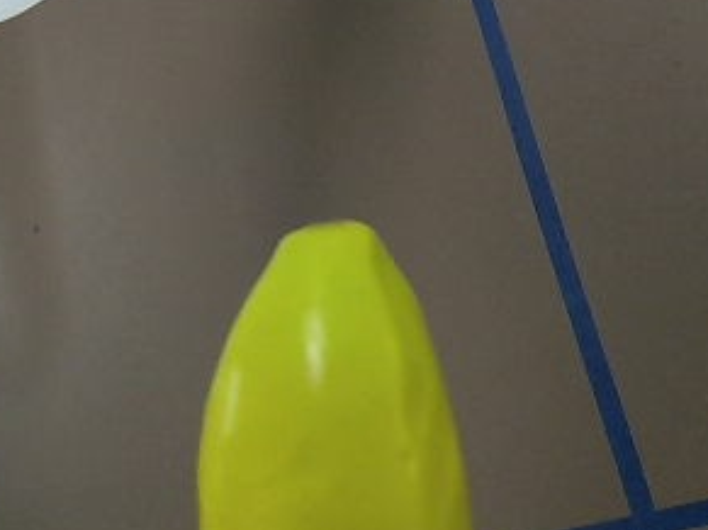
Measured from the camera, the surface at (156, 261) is 63.5 centimeters away.
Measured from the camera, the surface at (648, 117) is 51.3 centimeters away.
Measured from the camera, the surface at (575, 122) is 52.9 centimeters away.
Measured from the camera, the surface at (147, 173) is 64.9 centimeters away.
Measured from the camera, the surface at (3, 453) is 66.9 centimeters away.
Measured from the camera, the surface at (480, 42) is 55.9 centimeters away.
